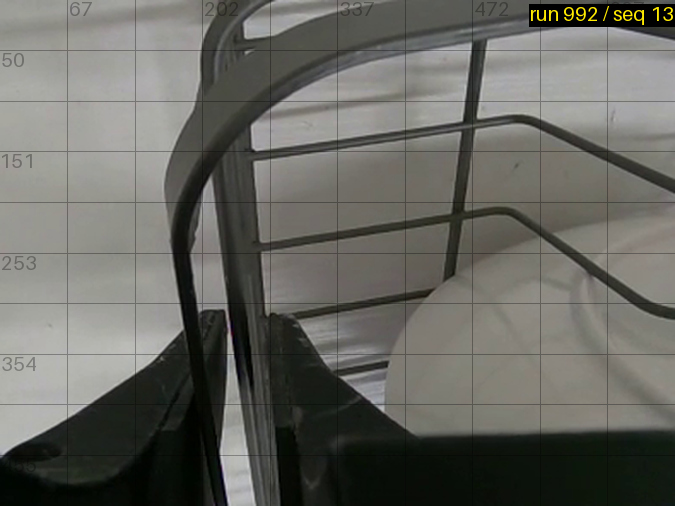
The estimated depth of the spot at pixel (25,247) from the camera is 8 inches.
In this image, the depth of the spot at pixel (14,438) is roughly 10 inches.
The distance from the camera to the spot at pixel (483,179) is 9 inches.
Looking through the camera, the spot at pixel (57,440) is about 3 inches away.
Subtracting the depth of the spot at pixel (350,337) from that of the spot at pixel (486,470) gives -9 inches.
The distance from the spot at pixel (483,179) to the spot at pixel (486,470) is 8 inches.
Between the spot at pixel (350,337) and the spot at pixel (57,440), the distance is 7 inches.
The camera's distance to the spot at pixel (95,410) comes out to 3 inches.
